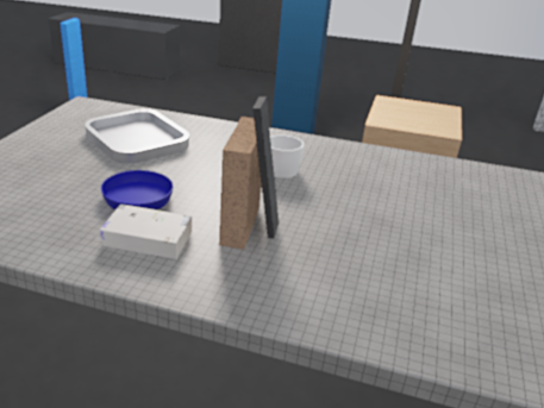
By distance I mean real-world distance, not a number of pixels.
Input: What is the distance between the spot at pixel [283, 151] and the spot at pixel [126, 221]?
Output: 11 inches.
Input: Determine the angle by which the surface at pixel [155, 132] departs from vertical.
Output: 89°.
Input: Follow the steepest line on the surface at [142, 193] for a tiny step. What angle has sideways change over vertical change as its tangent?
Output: 90°.
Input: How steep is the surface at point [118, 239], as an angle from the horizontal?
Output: 89°.
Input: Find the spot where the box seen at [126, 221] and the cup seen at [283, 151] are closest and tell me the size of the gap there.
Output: 8 inches.
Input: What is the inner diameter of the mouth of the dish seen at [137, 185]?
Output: 4 inches.
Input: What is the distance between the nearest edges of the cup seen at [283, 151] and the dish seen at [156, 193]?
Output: 7 inches.
